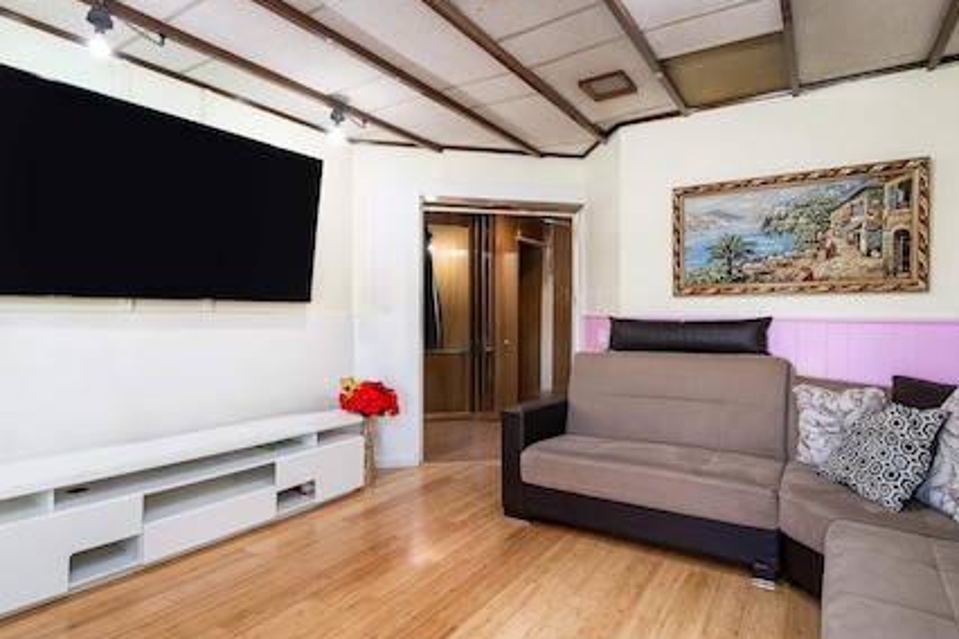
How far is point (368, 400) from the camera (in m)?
3.287
